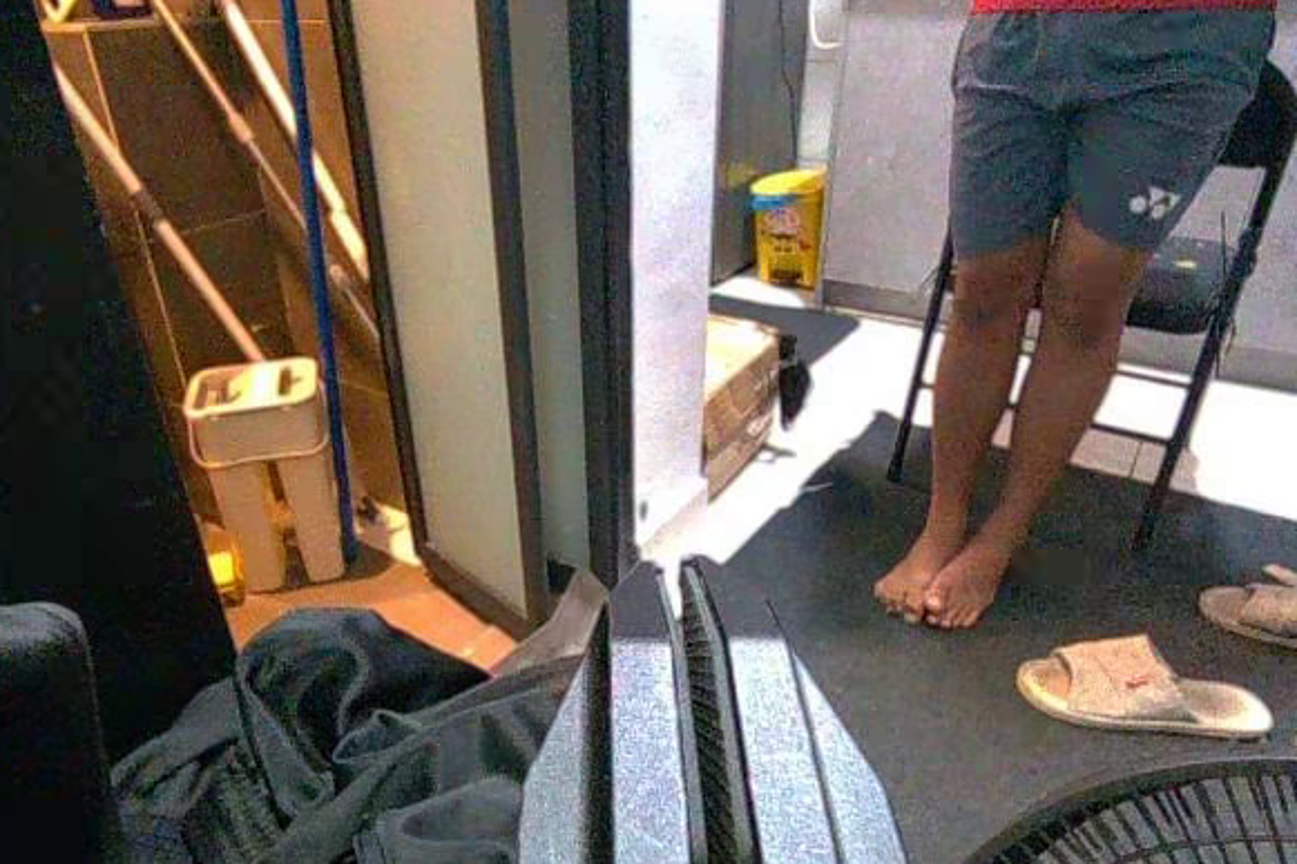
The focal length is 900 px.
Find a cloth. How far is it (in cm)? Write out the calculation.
Pixel: (1097, 110)
Opposite edges: (1110, 14), (1114, 242)
Apparent size = √((1114 − 1110)² + (242 − 14)²) = 228 px
Real size ≈ 26.1 cm
Distance from the camera = focal length × real size ÷ apparent size = 900 × 26.1 ÷ 228 = 103.0 cm
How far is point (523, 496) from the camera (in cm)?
110.2
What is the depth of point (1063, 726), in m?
1.100
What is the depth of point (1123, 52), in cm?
100.8
